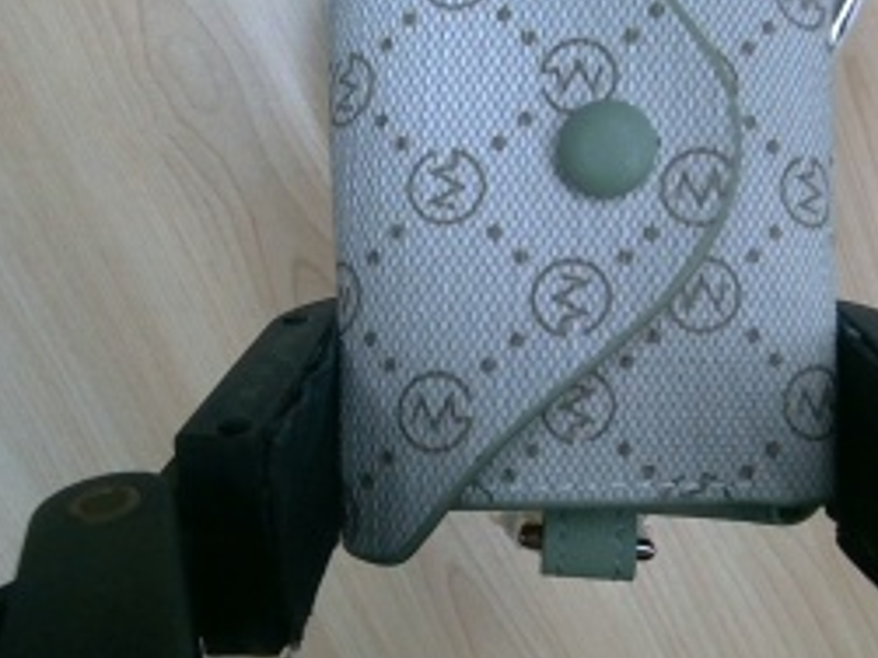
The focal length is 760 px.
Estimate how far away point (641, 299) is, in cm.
7.7
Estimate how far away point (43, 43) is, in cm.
22.4
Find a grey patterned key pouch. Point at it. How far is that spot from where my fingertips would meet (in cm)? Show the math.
Where the fingertips would meet: pixel (576, 344), depth ≈ 11.2 cm
Grey patterned key pouch: pixel (585, 26), depth ≈ 7.8 cm
Ahead = object depth − fingertip depth = 7.8 − 11.2 = -3.4 cm
Right of the fingertips ≈ -0.2 cm
Down from the fingertips ≈ -3.5 cm
Distance = √(ahead² + right² + down²) = √((-3.4)² + (-0.2)² + (-3.5)²) = 4.9 cm
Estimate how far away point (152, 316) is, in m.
0.235
